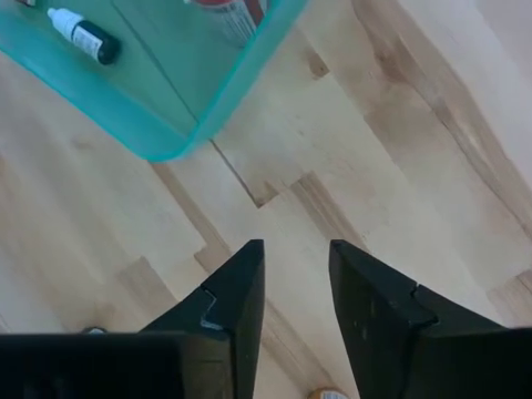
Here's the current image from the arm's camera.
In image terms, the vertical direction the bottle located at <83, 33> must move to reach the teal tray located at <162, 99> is down.
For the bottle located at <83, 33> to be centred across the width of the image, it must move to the right.
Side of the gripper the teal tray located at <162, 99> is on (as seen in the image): left
